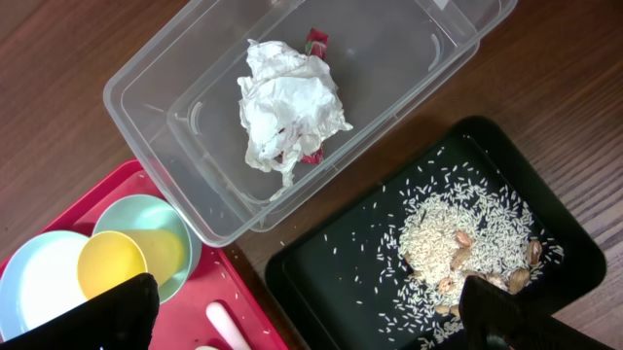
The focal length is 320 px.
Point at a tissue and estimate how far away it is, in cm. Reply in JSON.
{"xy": [290, 105], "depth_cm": 31.3}
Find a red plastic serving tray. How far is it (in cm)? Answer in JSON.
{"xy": [185, 331], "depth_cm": 37.1}
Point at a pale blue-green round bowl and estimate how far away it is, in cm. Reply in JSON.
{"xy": [139, 212], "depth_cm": 36.1}
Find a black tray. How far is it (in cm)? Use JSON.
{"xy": [314, 288], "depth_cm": 35.1}
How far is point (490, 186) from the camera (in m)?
0.325
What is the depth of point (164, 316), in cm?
37.6
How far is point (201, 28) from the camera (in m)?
0.299
